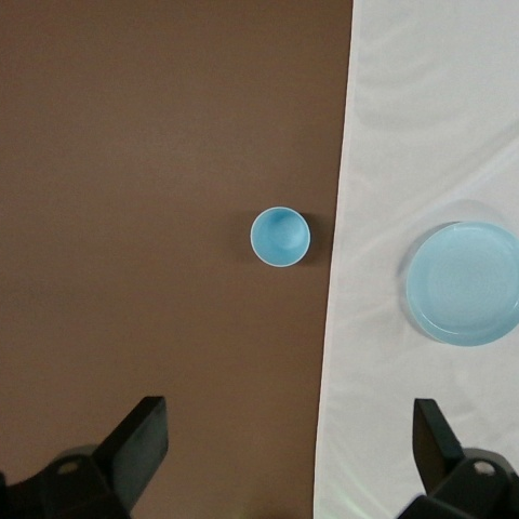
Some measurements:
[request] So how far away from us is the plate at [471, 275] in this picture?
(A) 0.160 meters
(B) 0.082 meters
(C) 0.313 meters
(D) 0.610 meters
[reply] D
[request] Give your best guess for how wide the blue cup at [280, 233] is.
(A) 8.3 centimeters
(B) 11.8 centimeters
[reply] A
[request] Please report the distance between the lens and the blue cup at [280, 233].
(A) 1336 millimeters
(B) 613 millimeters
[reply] B
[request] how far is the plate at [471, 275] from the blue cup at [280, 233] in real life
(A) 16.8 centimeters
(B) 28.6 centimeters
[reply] B
